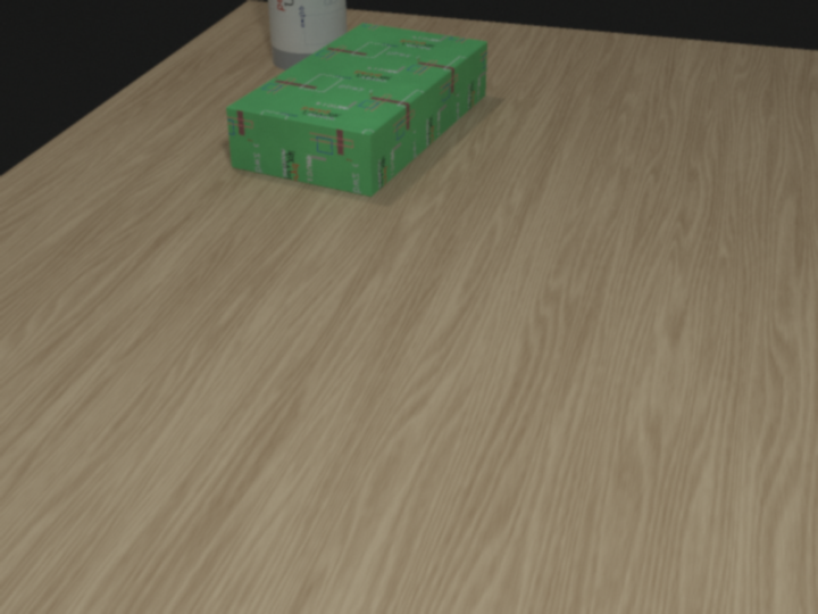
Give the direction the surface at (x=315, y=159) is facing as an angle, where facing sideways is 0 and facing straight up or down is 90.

Roughly 0°.

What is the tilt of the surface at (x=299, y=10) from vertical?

Roughly 0°.

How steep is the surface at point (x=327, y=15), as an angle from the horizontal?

Roughly 90°.

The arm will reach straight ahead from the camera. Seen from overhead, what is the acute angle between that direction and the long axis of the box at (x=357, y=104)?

Roughly 26°.

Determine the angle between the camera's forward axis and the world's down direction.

Roughly 58°.

